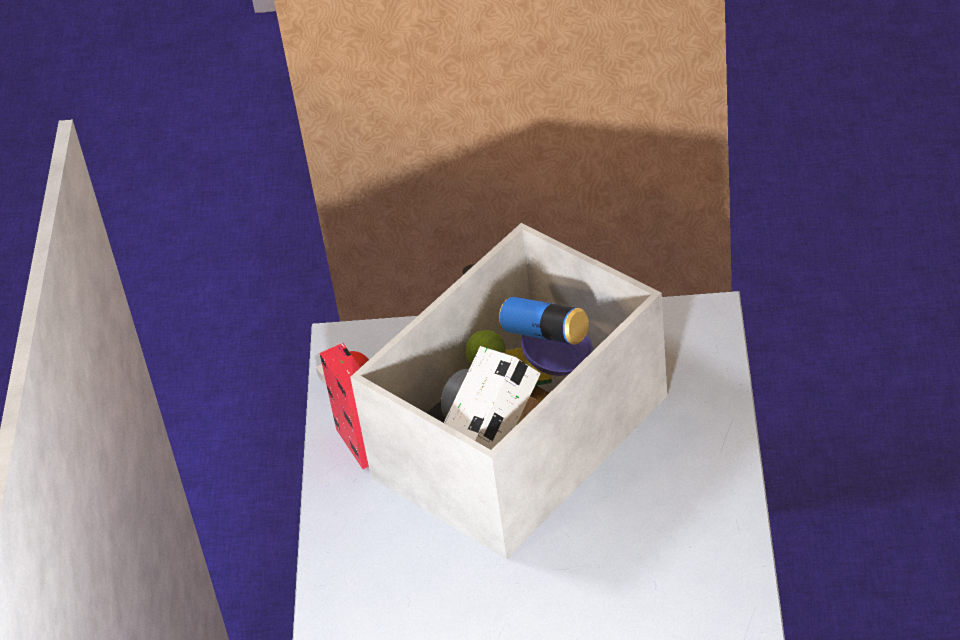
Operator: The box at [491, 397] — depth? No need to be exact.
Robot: 3.0 m.
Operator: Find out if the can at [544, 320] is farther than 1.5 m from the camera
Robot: Yep.
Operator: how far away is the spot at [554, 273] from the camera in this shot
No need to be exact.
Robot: 3.3 m.
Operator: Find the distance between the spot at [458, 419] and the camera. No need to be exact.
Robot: 3.1 m.
